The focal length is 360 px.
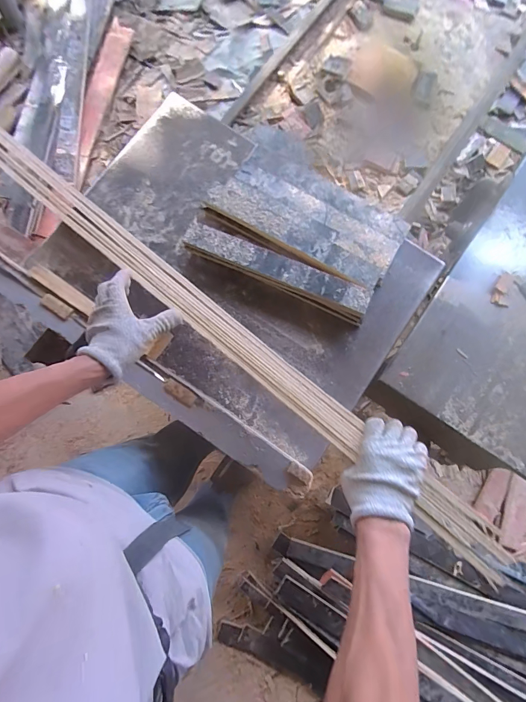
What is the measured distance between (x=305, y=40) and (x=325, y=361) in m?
0.851

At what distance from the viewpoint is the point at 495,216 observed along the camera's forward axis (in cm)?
75.1

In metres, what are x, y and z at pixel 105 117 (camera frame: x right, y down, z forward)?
(-0.692, -1.027, 1.688)

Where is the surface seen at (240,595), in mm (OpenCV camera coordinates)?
(-80, 943, 1350)

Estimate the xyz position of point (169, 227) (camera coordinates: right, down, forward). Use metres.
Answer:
(-0.198, -0.263, 0.805)

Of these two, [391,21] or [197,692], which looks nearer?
[391,21]

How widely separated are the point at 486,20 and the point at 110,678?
1.475 metres

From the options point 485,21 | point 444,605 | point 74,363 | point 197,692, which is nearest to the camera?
point 74,363

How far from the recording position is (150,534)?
463mm

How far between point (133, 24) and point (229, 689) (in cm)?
295.1

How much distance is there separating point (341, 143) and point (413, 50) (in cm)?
32.1

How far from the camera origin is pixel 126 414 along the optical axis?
154.8 cm

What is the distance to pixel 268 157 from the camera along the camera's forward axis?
81.1cm

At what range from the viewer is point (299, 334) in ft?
2.417

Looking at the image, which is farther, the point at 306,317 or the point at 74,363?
the point at 306,317

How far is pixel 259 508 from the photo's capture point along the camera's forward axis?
1.407 metres

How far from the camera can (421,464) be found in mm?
449

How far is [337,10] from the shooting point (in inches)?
37.98

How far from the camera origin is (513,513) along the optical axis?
1.286m

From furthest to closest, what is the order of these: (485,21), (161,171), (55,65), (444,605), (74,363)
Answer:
1. (55,65)
2. (444,605)
3. (485,21)
4. (161,171)
5. (74,363)

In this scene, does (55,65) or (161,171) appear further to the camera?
(55,65)

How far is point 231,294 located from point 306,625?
109.8 centimetres

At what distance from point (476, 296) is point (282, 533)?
109.9 centimetres
